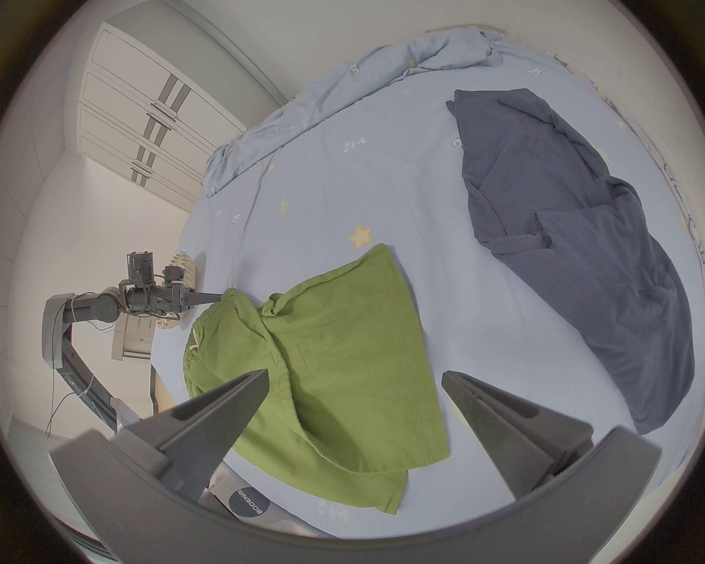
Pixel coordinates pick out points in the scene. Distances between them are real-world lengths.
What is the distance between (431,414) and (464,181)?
276mm

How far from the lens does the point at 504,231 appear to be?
0.17 m

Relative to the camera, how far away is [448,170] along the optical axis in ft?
0.76

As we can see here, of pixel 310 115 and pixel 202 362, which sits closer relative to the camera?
pixel 202 362

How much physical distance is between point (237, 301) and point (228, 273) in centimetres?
14.2

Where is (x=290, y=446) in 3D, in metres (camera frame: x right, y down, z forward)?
(-0.084, 0.226, 0.206)

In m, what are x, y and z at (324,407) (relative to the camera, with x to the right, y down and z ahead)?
(-0.034, 0.153, 0.208)

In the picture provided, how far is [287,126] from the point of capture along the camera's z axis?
51.9cm

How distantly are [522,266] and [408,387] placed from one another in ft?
0.54

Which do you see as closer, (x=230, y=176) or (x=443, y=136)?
(x=443, y=136)

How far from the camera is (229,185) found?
0.69m

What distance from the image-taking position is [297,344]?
0.830ft

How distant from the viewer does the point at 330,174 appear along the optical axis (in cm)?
34.7

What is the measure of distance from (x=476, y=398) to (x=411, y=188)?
0.872 feet

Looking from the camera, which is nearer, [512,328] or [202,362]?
[512,328]

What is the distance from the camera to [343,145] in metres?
0.37

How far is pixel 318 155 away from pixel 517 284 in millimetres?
460

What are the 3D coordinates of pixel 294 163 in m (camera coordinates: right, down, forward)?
(-0.150, -0.312, 0.440)

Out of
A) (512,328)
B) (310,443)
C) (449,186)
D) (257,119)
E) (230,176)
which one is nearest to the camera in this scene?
(512,328)

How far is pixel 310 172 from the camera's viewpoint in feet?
1.27

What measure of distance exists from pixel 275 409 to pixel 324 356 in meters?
0.11

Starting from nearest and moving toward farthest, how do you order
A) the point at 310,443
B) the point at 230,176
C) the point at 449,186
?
the point at 310,443 < the point at 449,186 < the point at 230,176

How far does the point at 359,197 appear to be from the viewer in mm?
292
